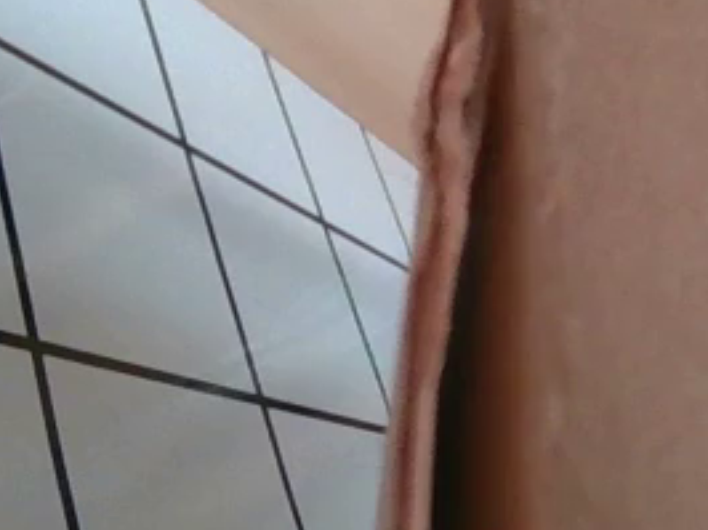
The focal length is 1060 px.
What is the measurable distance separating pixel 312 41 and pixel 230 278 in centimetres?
22.5

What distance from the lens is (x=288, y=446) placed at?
1.109ft

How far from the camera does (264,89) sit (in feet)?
1.573

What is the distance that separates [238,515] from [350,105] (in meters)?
0.332

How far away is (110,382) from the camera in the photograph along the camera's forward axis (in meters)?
0.272

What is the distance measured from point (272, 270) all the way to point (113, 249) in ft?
0.321

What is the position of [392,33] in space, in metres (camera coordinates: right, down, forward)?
(0.021, -0.126, 0.573)

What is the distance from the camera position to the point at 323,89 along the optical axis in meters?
0.558

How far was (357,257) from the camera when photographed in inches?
18.99

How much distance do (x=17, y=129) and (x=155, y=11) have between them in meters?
0.139

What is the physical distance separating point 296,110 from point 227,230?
146 millimetres

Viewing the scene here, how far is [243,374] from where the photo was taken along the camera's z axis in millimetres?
337

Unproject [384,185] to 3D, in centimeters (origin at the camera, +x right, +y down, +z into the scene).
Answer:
(1.7, -4.3, 57.5)

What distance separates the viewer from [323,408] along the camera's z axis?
1.222ft

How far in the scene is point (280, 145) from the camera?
46.6 cm

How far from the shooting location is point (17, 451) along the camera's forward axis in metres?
0.230

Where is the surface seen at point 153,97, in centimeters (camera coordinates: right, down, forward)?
(-7.1, -5.9, 37.4)

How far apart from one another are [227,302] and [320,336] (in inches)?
2.51
